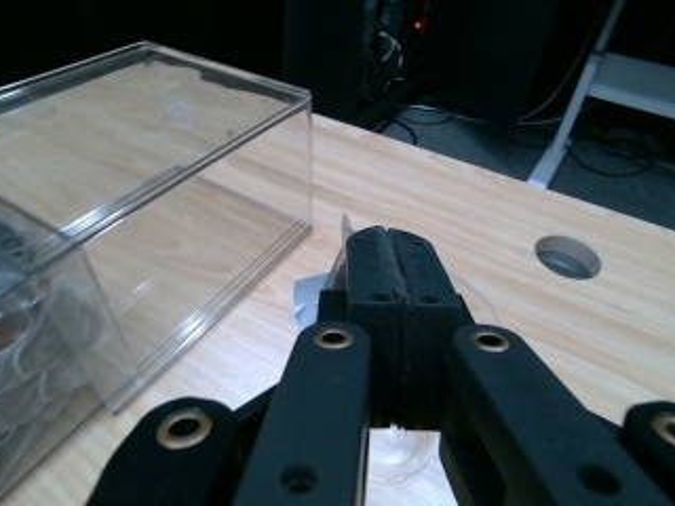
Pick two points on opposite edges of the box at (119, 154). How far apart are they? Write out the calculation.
Actual size ≈ 18.7 cm
Edges: (61, 70), (226, 308)
Size in the image = √((226 - 61)² + (308 - 70)²) = 290 px
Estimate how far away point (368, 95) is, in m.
1.701
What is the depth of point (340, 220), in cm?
37.2
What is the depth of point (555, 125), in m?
1.801
